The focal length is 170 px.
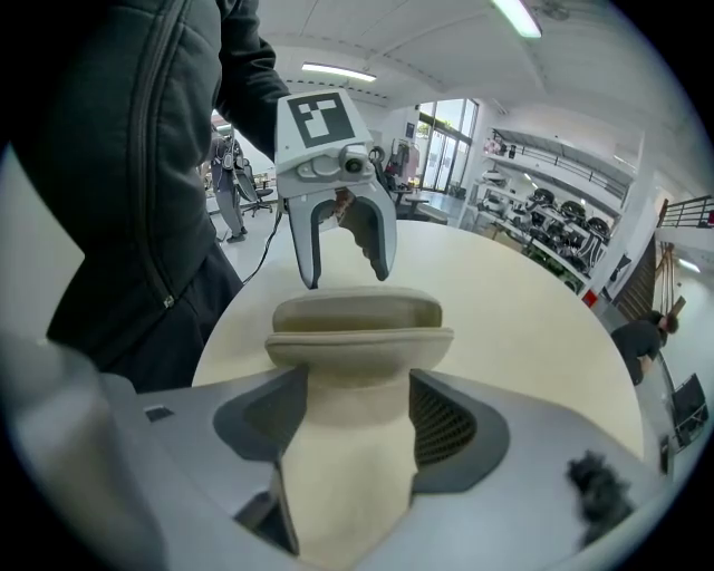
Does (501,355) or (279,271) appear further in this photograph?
(279,271)

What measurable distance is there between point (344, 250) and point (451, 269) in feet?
0.854

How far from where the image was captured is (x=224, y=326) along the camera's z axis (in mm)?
192

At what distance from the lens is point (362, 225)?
21.2 centimetres

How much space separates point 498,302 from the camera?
29.6cm

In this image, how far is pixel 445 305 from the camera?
0.277 metres

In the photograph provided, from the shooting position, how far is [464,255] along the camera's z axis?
1.434ft

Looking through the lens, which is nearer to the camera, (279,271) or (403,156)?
(279,271)

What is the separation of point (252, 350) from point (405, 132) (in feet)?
20.492

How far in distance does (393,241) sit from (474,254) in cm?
41.7

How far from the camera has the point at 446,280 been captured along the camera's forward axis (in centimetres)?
33.5

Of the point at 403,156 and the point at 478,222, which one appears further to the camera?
the point at 403,156

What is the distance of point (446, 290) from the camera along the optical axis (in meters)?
0.309

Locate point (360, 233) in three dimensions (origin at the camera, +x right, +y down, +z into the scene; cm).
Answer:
(0.1, -7.1, 22.2)

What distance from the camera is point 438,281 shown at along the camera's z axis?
328 millimetres

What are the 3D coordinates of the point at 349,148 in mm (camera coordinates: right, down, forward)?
(-10, -126, 129)

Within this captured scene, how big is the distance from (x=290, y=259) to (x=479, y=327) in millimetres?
377

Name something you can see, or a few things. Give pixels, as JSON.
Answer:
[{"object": "case", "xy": [357, 329]}]
